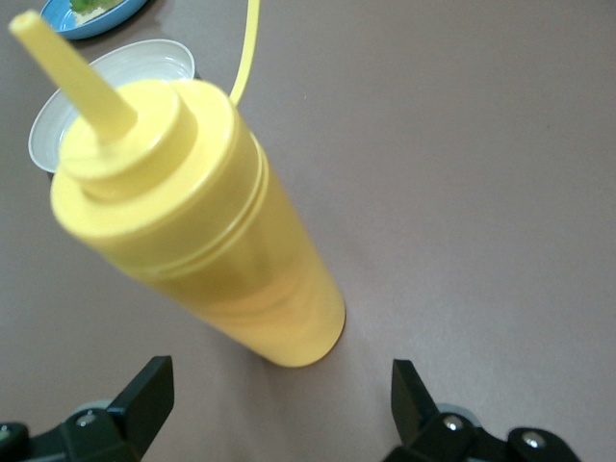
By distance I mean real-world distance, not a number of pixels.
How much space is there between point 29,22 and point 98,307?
0.265 meters

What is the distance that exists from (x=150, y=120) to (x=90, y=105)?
0.045ft

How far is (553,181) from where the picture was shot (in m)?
0.243

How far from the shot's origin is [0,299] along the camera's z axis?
0.327 m

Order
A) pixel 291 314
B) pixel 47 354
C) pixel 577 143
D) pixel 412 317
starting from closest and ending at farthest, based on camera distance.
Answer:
pixel 291 314
pixel 412 317
pixel 577 143
pixel 47 354

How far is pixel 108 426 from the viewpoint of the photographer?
104 millimetres

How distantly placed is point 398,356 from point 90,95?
0.195 metres

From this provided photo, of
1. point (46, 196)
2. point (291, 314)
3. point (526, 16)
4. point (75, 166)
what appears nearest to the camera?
point (75, 166)

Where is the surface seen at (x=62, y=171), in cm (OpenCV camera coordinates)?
(-7.3, -1.8, 10.8)

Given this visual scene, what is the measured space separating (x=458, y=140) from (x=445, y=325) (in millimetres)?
143

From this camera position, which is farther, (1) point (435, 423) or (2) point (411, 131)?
(2) point (411, 131)

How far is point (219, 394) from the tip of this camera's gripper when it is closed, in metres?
0.093

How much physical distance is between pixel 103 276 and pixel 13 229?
5.75 inches

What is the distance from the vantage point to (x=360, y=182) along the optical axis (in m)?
0.284

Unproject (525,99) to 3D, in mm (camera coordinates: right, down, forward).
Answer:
(164, -101, 281)

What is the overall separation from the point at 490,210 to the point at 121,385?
27.6 cm

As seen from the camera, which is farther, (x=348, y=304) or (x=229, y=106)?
(x=348, y=304)

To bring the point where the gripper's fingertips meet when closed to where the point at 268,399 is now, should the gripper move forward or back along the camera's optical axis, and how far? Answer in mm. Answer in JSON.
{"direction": "forward", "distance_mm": 60}

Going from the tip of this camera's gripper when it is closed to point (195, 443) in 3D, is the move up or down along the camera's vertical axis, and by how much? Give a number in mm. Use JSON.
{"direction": "down", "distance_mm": 67}

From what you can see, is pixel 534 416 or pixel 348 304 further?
pixel 348 304

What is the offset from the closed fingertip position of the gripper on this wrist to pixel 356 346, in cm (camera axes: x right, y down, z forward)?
(3.9, 0.9, 6.1)

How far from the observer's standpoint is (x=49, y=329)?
0.969 feet

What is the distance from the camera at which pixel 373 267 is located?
0.247 meters

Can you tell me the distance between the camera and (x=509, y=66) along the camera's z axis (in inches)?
11.86

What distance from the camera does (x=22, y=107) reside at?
496 millimetres

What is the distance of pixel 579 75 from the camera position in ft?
0.913

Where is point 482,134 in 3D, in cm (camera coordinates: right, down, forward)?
(12.8, -7.3, 27.6)
